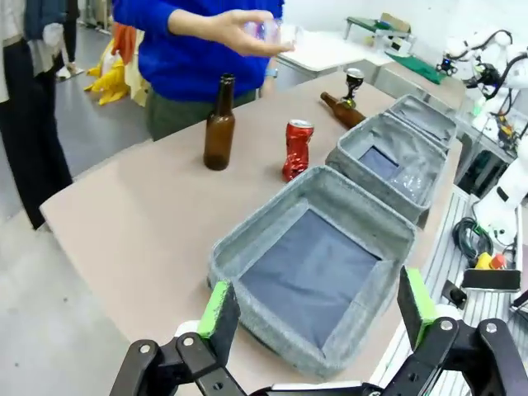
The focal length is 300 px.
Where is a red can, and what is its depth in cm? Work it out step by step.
Location: (297, 149)
Edge pixels: (286, 149), (308, 151)
Size in the image = √((308 - 286)² + (151 - 149)²) = 22 px
True size ≈ 4.1 cm
Depth = focal length × true size / size in the image = 300 × 4.1 / 22 = 55.9 cm
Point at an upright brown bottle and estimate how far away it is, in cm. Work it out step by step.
Location: (220, 124)
Edge pixels: (207, 120), (234, 123)
Size in the image = √((234 - 207)² + (123 - 120)²) = 27 px
True size ≈ 5.0 cm
Depth = focal length × true size / size in the image = 300 × 5.0 / 27 = 55.6 cm
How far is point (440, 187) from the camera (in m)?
0.728
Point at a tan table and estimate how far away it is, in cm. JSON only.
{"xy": [124, 214], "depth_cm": 47.6}
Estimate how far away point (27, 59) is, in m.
0.721
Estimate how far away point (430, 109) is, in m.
0.923
